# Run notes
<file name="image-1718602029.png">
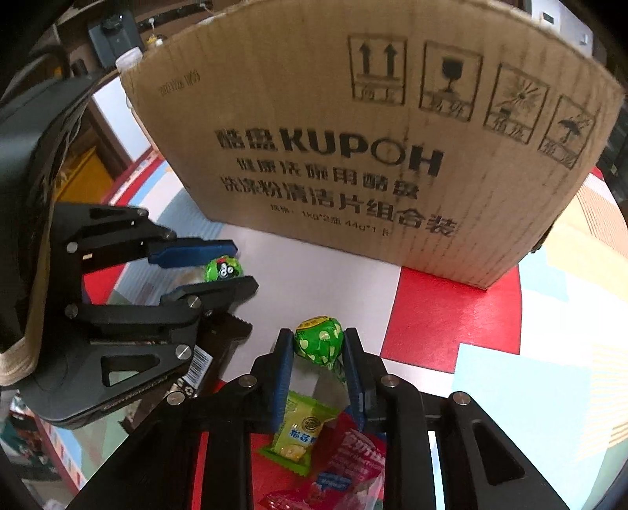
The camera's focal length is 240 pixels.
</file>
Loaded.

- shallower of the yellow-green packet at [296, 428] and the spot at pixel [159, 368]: the spot at pixel [159, 368]
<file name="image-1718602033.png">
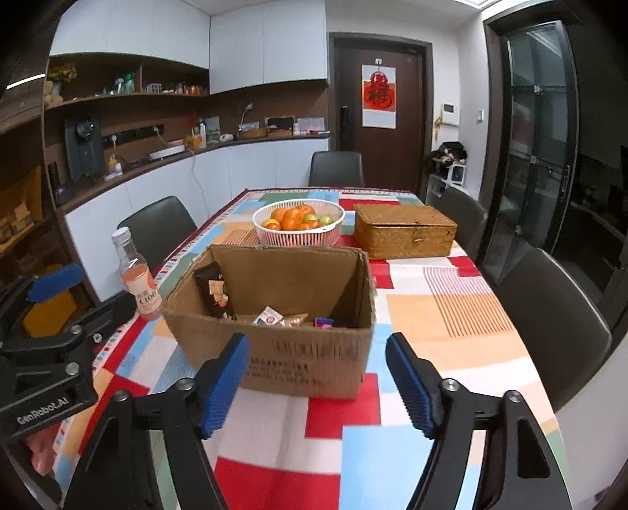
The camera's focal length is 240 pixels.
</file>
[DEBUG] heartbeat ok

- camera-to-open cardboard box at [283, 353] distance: 9.3 inches
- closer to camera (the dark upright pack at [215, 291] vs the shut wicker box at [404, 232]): the dark upright pack
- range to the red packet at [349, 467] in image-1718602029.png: 3.3 inches
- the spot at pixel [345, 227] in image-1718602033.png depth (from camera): 30.2 inches
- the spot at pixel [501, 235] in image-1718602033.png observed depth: 59.1 inches
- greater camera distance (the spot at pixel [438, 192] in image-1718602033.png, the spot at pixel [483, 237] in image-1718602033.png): the spot at pixel [438, 192] in image-1718602033.png
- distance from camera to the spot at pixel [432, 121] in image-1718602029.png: 2.4 inches
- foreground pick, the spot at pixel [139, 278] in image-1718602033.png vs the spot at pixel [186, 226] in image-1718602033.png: the spot at pixel [139, 278] in image-1718602033.png
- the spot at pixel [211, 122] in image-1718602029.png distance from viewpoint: 3.7 inches
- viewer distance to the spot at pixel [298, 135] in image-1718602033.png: 72.1 inches
